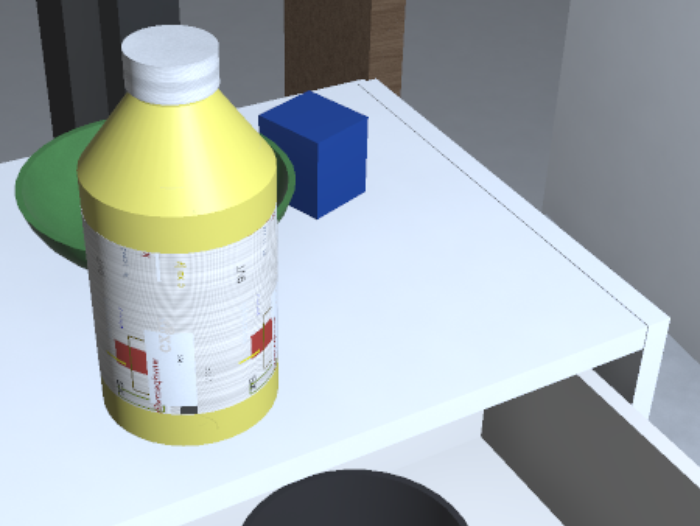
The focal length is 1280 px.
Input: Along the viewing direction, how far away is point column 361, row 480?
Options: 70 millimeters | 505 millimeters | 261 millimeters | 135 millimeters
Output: 505 millimeters
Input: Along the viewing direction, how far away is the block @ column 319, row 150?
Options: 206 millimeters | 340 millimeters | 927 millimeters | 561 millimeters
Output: 561 millimeters
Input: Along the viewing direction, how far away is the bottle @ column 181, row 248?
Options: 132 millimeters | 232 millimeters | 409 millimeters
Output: 409 millimeters
